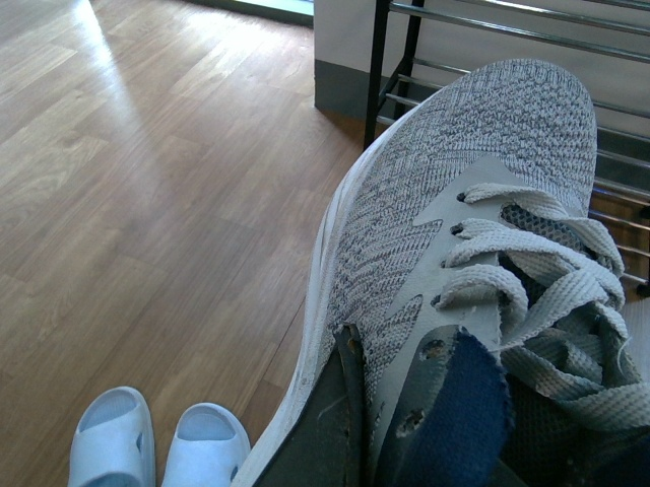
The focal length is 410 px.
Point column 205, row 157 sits 83.7 centimetres from the camera.
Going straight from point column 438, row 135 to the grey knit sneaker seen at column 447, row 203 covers 3.4 centimetres.
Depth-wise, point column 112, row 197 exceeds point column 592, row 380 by 68.1 centimetres.
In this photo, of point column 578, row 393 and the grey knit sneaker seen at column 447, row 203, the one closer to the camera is point column 578, row 393.
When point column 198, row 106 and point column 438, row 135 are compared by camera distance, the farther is point column 198, row 106.
